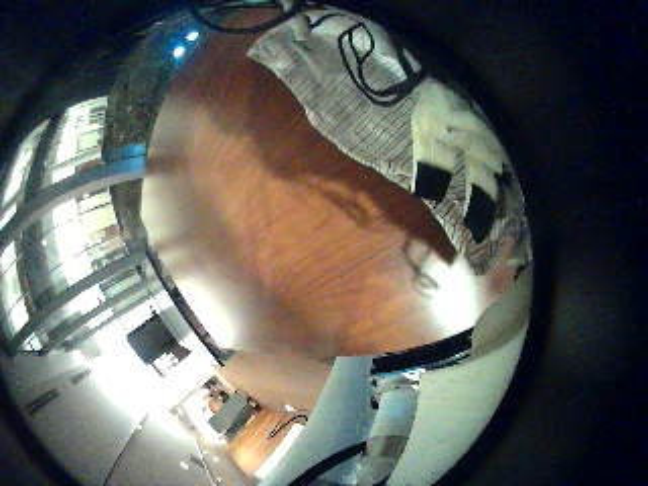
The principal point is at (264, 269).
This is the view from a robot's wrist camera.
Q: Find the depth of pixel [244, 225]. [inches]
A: 7.9 in or so.
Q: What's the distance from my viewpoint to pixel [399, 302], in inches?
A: 4.8 in, roughly.
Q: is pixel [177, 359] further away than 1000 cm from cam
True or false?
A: false
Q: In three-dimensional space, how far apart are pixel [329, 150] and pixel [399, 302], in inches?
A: About 6.4 in.
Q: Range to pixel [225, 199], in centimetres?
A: The camera is 19.9 cm from pixel [225, 199].
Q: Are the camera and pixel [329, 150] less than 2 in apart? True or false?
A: false
